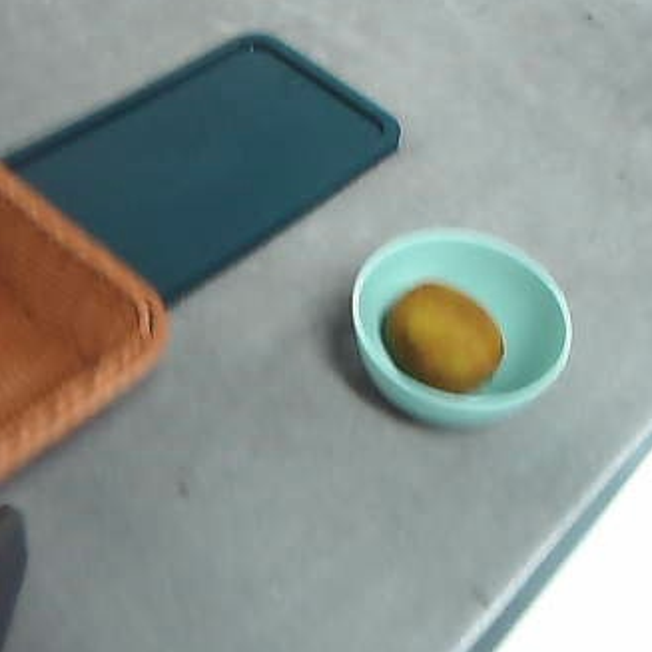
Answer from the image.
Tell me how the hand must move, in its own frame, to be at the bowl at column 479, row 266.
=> 2.6 inches right, 3.7 inches down, 16.0 inches forward
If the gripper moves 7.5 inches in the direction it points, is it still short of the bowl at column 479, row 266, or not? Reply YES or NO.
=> YES
